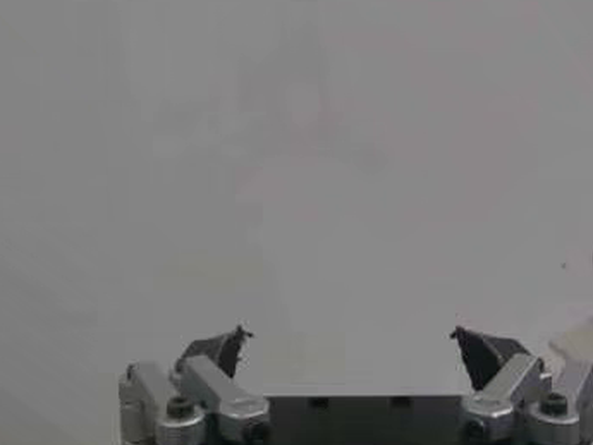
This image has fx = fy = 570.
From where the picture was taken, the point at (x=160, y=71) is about 58.1 cm away.
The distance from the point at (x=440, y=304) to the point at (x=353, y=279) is 10.7 cm.
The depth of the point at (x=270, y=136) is 59.9 cm.
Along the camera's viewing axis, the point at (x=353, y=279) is 63.2 cm out.
